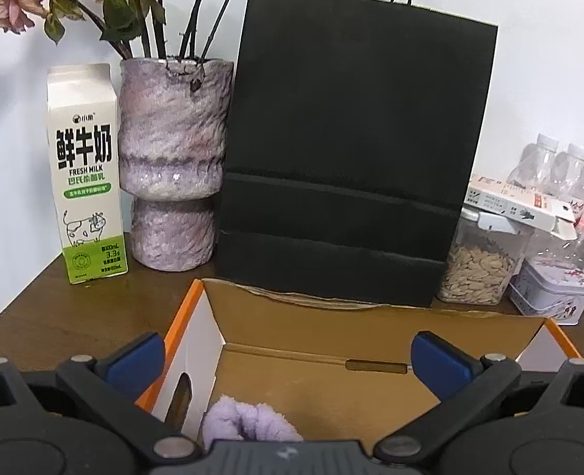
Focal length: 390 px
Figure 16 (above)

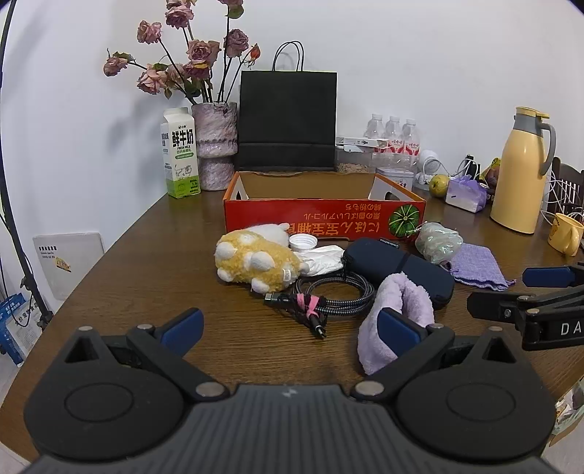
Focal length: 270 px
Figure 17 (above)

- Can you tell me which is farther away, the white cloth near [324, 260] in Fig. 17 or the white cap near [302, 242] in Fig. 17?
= white cap
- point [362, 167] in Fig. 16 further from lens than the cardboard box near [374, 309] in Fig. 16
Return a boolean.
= true
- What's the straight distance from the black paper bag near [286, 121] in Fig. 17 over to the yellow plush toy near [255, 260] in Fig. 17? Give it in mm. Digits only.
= 502
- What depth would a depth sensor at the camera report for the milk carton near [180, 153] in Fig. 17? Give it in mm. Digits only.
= 610
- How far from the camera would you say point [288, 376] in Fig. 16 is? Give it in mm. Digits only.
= 310
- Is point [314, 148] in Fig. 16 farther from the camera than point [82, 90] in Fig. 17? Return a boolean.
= false
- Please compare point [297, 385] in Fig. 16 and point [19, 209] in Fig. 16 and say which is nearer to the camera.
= point [297, 385] in Fig. 16
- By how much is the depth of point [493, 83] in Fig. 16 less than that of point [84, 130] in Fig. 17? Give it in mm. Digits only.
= 236
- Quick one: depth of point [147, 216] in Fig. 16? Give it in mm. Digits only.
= 409
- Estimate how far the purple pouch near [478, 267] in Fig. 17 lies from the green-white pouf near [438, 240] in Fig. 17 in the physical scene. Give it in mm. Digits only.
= 93
